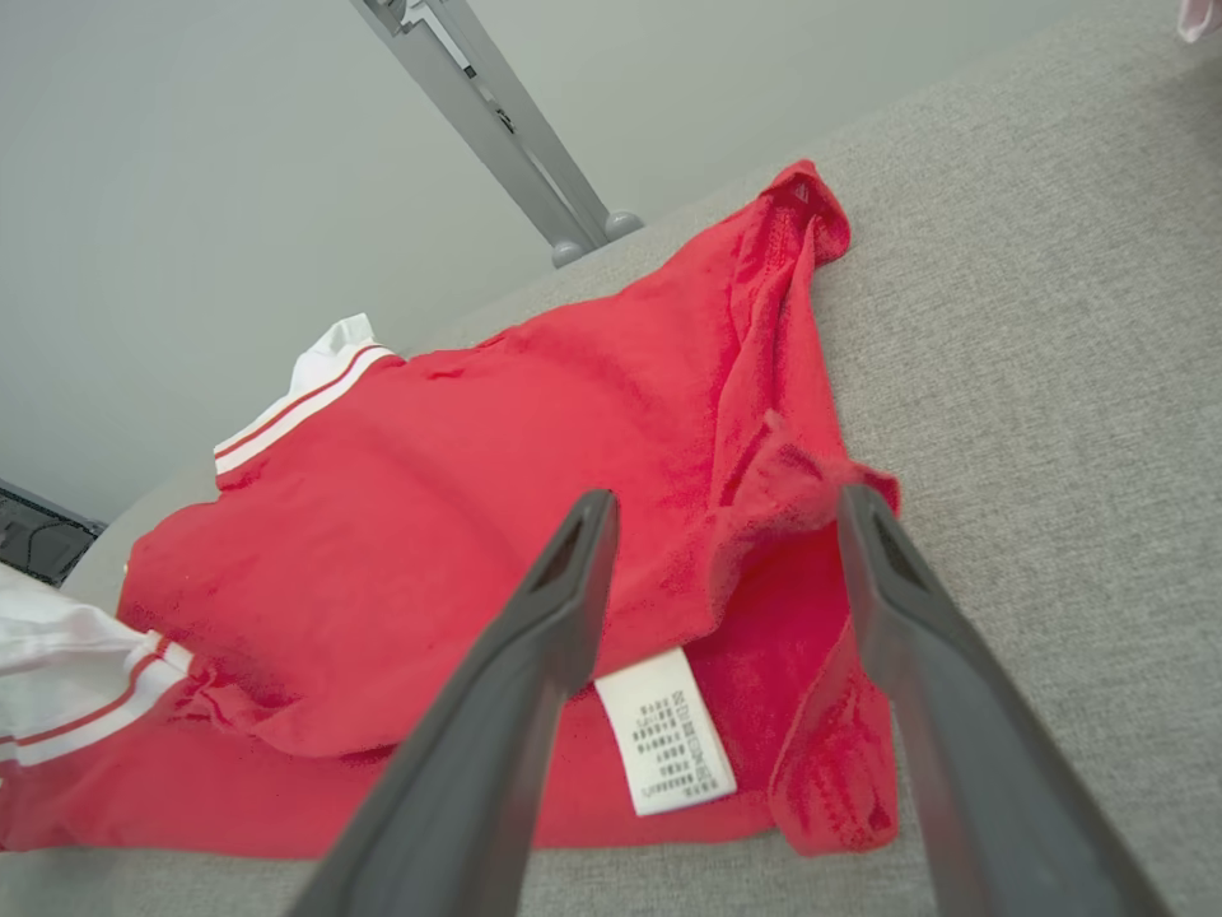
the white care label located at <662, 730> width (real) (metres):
0.02
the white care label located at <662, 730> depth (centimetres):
14
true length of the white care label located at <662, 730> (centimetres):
3
